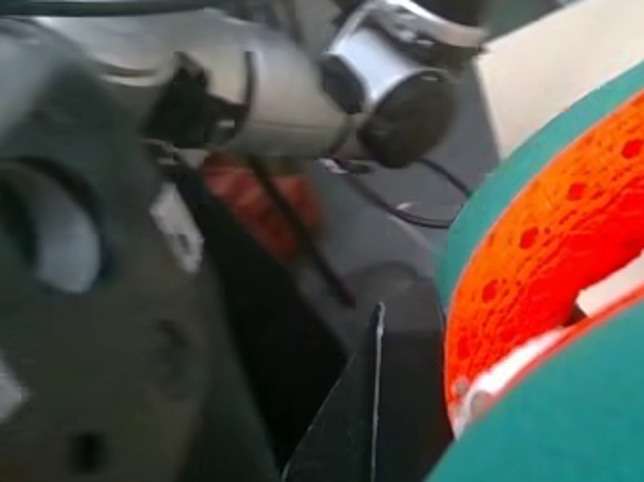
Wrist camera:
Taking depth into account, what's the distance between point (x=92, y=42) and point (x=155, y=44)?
3.0 cm
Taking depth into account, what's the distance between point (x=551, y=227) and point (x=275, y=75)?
31.5 cm
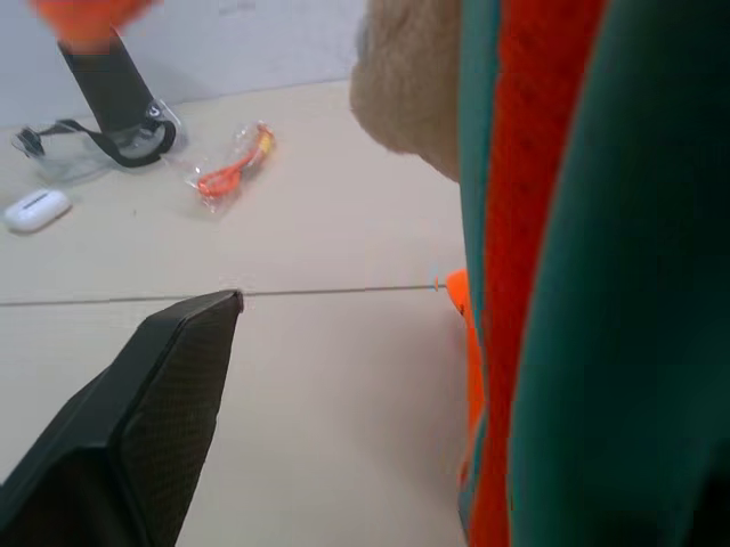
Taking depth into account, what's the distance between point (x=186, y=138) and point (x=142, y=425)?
58.3 cm
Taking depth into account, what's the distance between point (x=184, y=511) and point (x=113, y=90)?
56.9 cm
